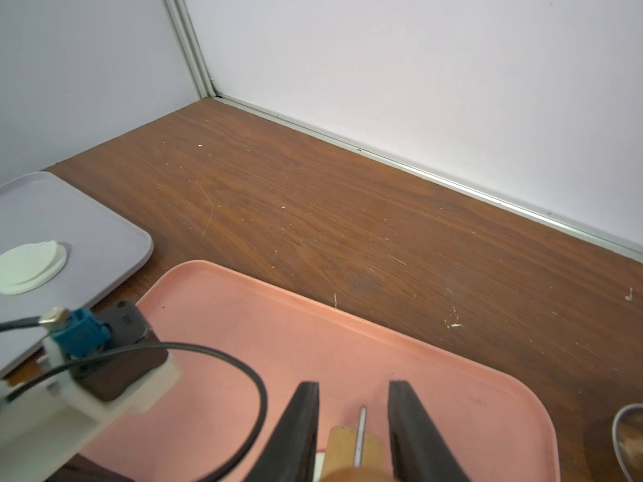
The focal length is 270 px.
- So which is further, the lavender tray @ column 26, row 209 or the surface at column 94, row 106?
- the surface at column 94, row 106
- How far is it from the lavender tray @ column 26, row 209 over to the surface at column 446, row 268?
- 57 centimetres
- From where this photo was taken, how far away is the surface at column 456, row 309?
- 27 centimetres
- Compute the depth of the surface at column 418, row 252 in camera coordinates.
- 32 centimetres
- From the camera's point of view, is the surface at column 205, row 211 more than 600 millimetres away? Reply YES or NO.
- NO
